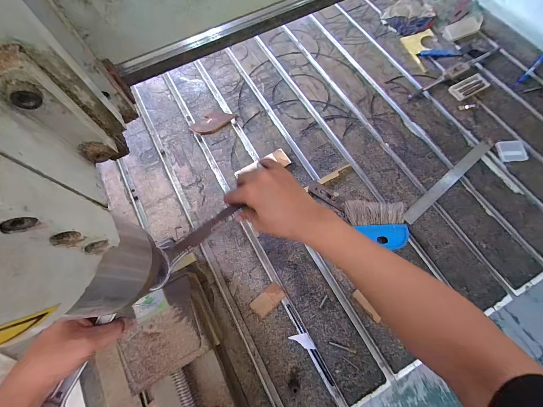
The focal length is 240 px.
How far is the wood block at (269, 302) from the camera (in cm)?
48.0
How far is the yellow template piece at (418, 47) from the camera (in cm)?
69.8
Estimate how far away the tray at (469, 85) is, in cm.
64.5
